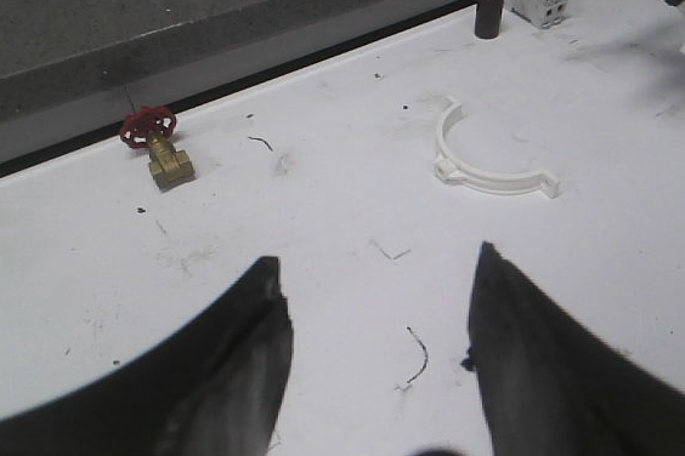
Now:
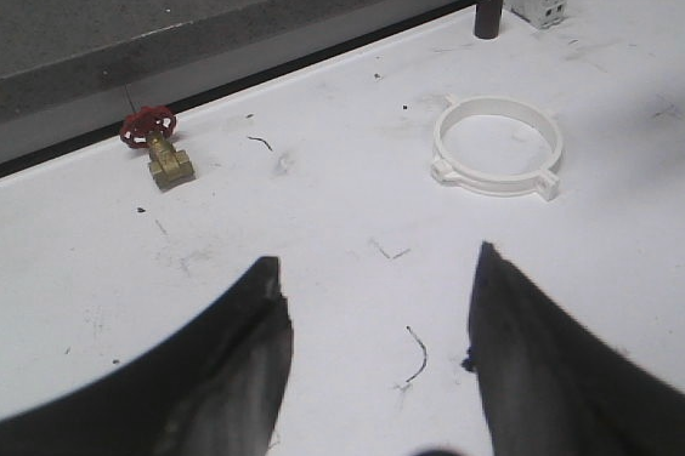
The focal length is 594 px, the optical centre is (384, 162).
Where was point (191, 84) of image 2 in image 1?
[191, 84]
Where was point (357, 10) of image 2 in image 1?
[358, 10]
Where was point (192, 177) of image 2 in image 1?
[192, 177]
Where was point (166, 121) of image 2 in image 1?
[167, 121]
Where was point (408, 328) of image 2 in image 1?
[409, 328]
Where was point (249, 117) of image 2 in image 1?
[249, 116]
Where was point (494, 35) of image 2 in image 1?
[495, 35]
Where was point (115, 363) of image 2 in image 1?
[115, 363]
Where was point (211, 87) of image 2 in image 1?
[212, 87]
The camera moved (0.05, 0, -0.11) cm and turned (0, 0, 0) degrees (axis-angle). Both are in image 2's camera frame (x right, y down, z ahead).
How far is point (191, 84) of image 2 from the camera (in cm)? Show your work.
Match in image 1: (191, 84)
Lens distortion: small
With the camera's turn undone = (191, 84) rotated by (0, 0, 0) degrees = (191, 84)
Shift in x = 191 − 191 = 0 px, too small to triangulate
Depth ≈ 60.4 cm
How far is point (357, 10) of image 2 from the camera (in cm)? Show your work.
Match in image 1: (358, 10)
Lens distortion: small
With the camera's turn undone = (358, 10) rotated by (0, 0, 0) degrees = (358, 10)
Shift in x = 358 − 357 = 1 px, too small to triangulate
Depth ≈ 66.4 cm
